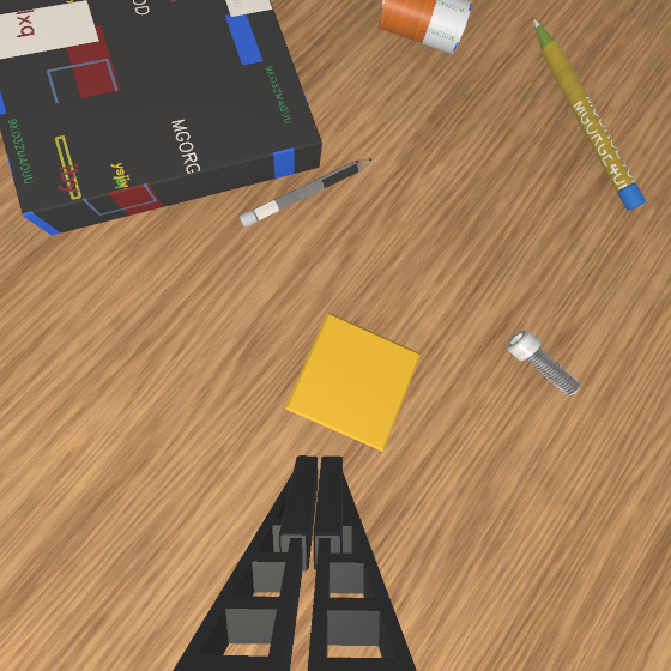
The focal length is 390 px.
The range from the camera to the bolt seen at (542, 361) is 0.212 meters.
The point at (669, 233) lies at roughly 0.248 meters from the camera.
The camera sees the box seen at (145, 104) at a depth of 0.197 meters.
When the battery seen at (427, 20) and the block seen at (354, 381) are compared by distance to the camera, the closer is the block.
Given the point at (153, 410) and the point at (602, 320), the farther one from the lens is the point at (602, 320).
